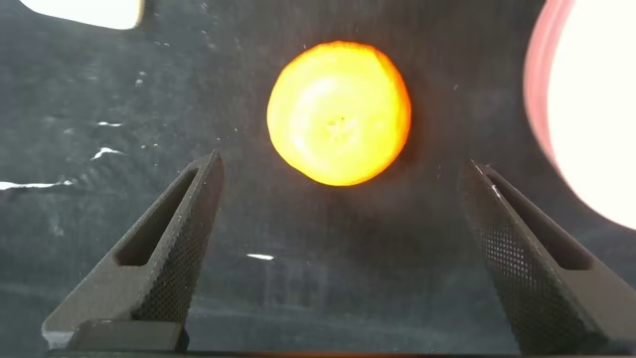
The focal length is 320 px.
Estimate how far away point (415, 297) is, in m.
0.256
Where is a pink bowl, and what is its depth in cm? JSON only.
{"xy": [596, 109], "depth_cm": 12.3}
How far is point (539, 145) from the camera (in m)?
0.199
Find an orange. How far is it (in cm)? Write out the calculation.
Position in the image: (339, 112)
Endpoints: (266, 113), (410, 113)
Span in the image = 410 − 266 = 144 px
Physical span ≈ 7.1 cm
Distance = focal length × physical span / span in the image = 320 × 7.1 / 144 = 15.8 cm
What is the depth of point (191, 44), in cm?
18.8
